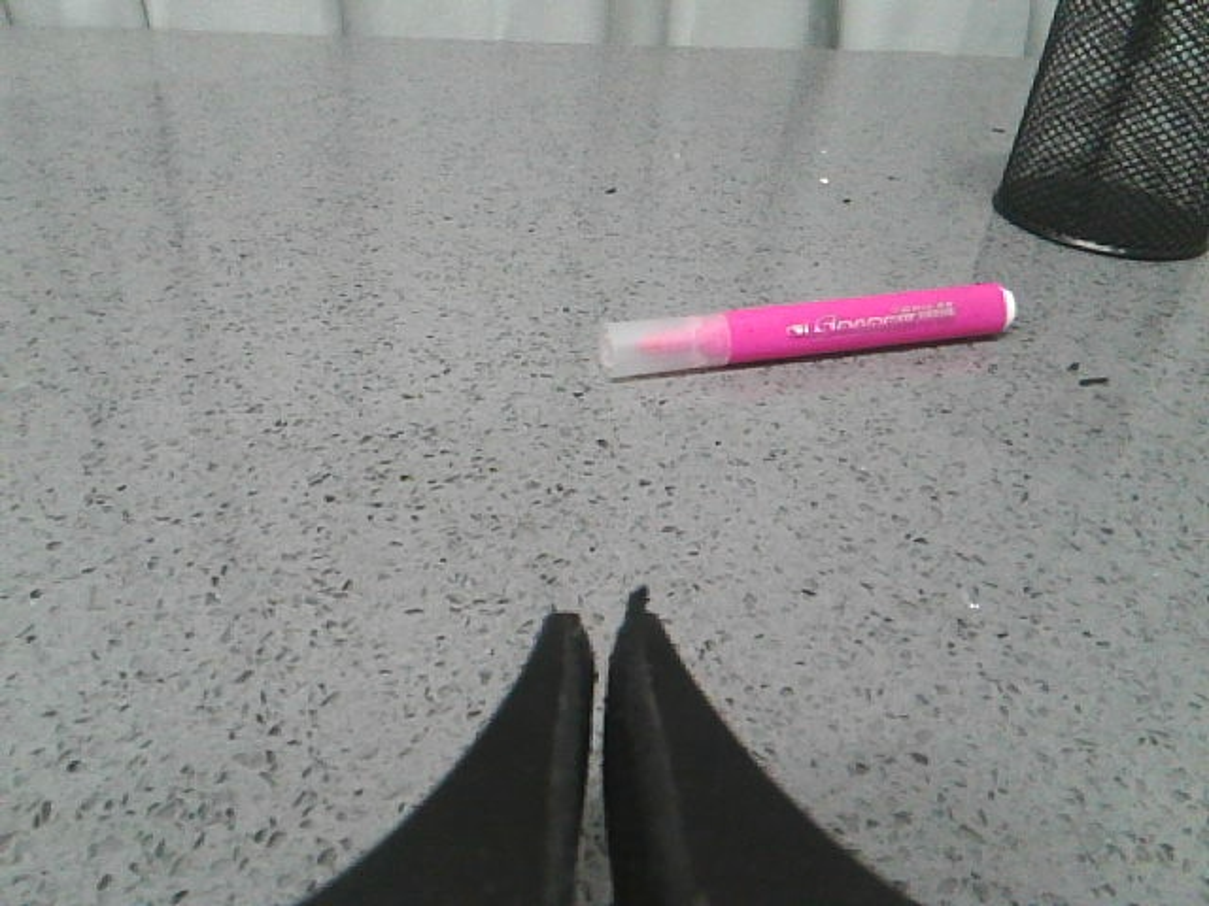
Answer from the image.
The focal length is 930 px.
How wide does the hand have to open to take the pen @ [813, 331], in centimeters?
1.6 centimeters
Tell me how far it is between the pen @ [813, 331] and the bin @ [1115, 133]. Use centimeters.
15.7 centimeters
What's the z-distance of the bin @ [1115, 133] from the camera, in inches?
13.1 inches
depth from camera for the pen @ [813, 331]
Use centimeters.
26.7 centimeters
